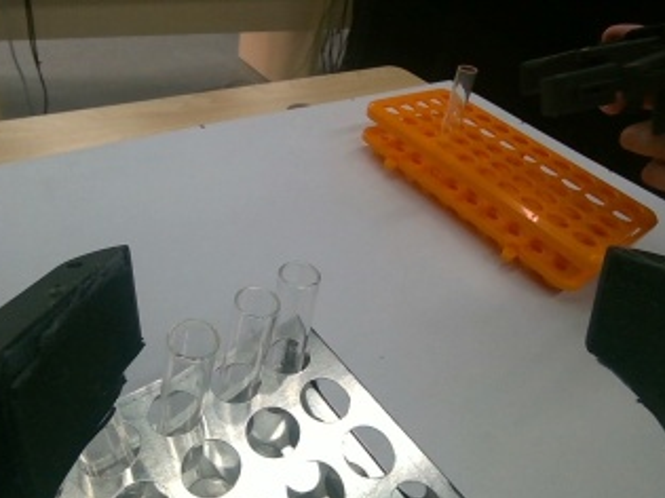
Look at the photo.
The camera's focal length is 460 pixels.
the test tube near (296, 273) distance from lens: 159 millimetres
less depth (the orange rack vs the faint tube near (256, 304)): The faint tube
the faint tube near (256, 304) physical width: 12 millimetres
Euclidean distance the orange rack near (533, 201) to the faint tube near (256, 304): 290 millimetres
